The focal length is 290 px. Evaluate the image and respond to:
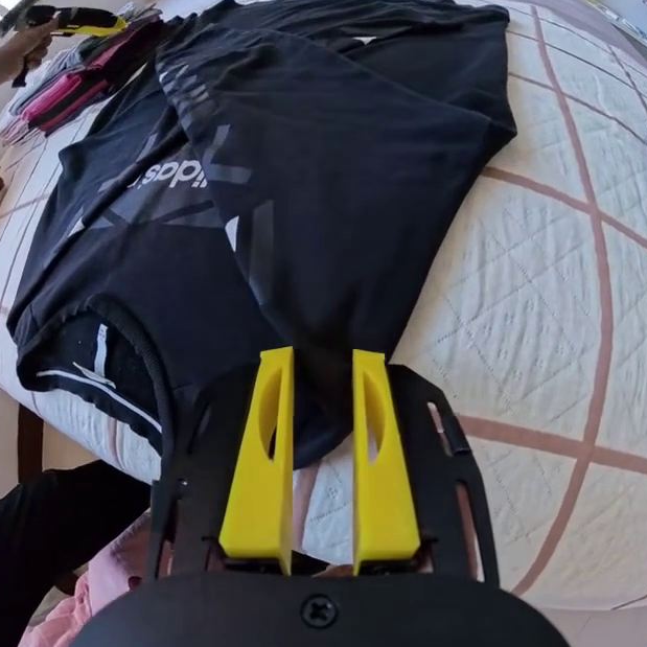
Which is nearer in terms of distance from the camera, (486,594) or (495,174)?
(486,594)

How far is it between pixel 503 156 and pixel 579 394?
16.7cm

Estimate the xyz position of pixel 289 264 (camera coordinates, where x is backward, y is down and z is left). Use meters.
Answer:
(-0.166, -0.033, 0.019)

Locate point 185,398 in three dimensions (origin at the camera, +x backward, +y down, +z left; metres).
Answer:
(-0.165, 0.043, 0.086)

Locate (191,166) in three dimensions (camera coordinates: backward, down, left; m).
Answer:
(-0.212, -0.131, 0.104)

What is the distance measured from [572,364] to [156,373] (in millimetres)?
252

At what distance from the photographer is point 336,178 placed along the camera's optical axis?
17.8cm

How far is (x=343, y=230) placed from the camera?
0.541 feet

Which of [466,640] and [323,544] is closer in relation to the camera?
[466,640]

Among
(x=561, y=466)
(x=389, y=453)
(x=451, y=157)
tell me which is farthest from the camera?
(x=451, y=157)

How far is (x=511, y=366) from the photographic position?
0.446 feet

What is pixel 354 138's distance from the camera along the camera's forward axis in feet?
0.61

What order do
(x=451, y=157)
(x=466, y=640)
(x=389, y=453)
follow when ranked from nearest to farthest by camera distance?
(x=466, y=640) < (x=389, y=453) < (x=451, y=157)

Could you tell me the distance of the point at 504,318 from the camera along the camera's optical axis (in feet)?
0.47

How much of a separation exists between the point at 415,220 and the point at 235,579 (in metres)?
0.18

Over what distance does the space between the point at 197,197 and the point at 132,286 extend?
0.263ft

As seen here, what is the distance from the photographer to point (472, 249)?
15.7 centimetres

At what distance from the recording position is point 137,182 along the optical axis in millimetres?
224

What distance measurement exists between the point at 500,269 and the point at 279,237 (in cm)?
12.8

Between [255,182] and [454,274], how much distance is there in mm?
140

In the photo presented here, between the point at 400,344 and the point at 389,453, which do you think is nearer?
the point at 389,453

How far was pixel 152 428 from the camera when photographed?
0.17 m

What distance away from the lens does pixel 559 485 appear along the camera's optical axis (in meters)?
0.11
